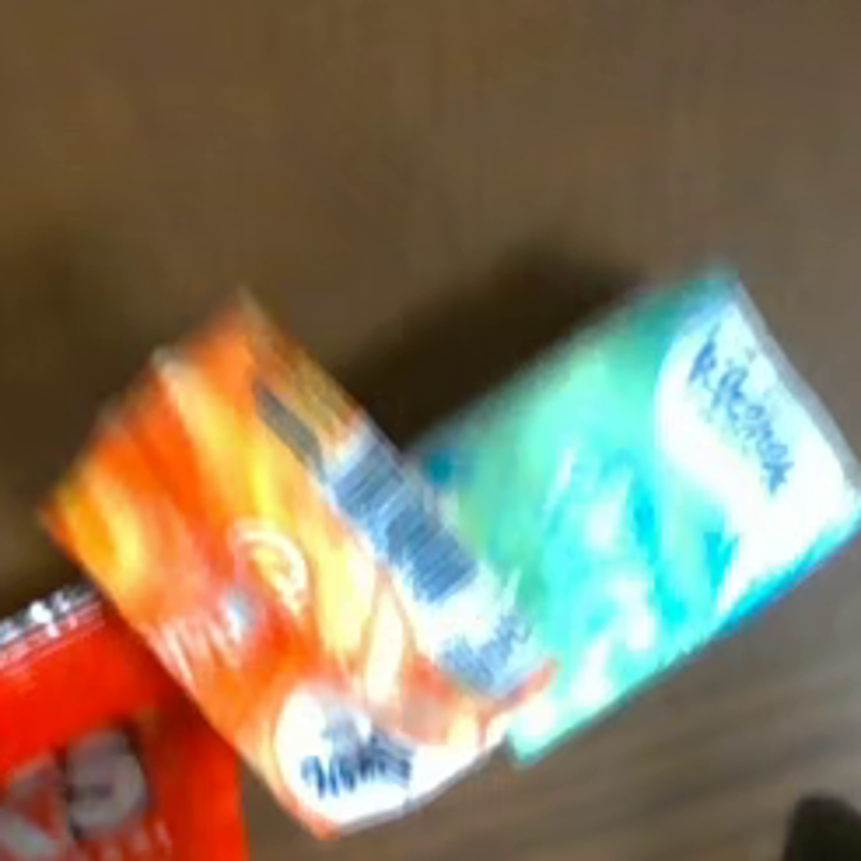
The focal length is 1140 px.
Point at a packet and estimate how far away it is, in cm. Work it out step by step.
Location: (645, 477)
Endpoints: (529, 371), (710, 642)
Size in the image = sqrt((710 - 529)^2 + (642 - 371)^2) = 326 px
Real size ≈ 5.7 cm
Depth = focal length * real size / size in the image = 1140 * 5.7 / 326 = 19.9 cm
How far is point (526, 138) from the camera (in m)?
0.220
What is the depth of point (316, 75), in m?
0.219
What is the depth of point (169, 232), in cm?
21.7
